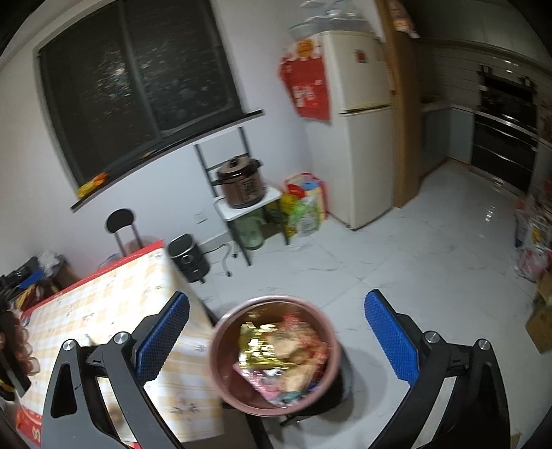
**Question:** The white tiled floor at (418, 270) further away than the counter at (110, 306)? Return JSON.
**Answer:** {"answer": true}

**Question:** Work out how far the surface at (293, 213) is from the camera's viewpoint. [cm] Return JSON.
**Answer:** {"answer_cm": 154.7}

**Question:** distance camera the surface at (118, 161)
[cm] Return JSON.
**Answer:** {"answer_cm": 121.7}

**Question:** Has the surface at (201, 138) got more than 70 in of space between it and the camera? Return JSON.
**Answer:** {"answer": false}

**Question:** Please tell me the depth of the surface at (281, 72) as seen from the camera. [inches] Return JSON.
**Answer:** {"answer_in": 51.1}

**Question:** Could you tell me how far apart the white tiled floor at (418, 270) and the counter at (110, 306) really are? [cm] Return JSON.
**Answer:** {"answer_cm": 153.8}

